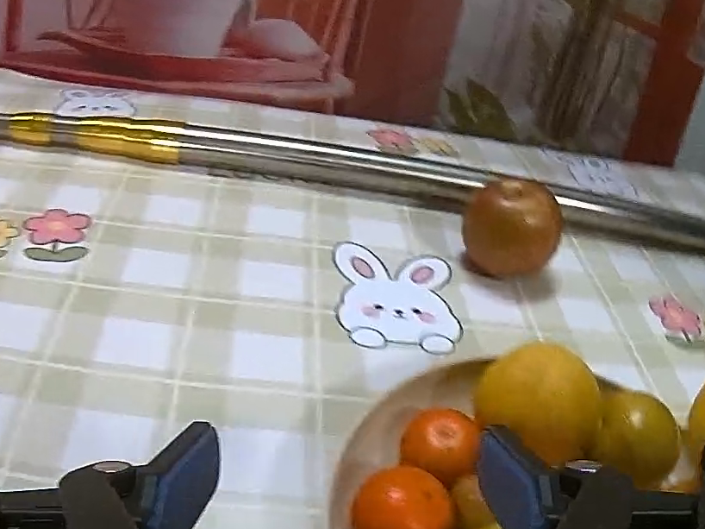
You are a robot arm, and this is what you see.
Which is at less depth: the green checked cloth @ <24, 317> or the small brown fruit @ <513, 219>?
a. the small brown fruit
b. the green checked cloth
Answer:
b
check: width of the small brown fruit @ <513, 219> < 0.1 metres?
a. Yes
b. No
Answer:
a
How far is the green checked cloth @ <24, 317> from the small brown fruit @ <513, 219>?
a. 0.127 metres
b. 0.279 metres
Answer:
b
